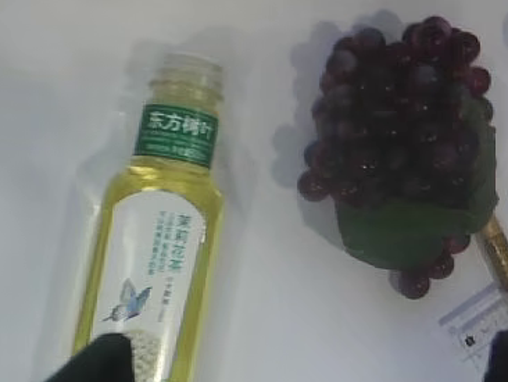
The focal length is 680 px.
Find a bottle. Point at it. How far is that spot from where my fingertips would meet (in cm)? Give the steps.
Where the fingertips would meet: at (310, 379), depth: about 12.0 cm
Bottle: at (163, 204), depth: about 32.9 cm
Forward = object depth - fingertip depth = 32.9 - 12.0 = 20.9 cm
Right of the fingertips: about -6.7 cm
Down from the fingertips: about -2.9 cm
Straight-line distance = sqrt(forward^2 + right^2 + down^2) = sqrt(20.9^2 + (-6.7)^2 + (-2.9)^2) = 22.1 cm
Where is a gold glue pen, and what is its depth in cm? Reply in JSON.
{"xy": [501, 260], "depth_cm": 41.9}
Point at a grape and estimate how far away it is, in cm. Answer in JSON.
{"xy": [311, 186], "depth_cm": 37.3}
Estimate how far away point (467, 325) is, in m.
0.420
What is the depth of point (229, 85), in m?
0.401
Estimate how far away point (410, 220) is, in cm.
34.8
